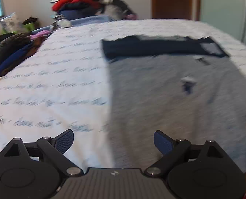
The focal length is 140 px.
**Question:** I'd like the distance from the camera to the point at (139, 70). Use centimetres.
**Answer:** 32.1 centimetres.

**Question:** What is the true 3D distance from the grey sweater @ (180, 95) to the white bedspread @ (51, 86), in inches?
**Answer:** 11.3 inches.

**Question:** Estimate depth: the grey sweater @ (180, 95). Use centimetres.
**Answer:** 25.0 centimetres.

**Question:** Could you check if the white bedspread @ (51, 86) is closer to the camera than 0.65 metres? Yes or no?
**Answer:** Yes.

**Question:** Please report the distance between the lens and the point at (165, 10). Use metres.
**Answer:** 2.130 metres.

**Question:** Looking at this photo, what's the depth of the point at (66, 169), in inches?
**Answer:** 2.3 inches.

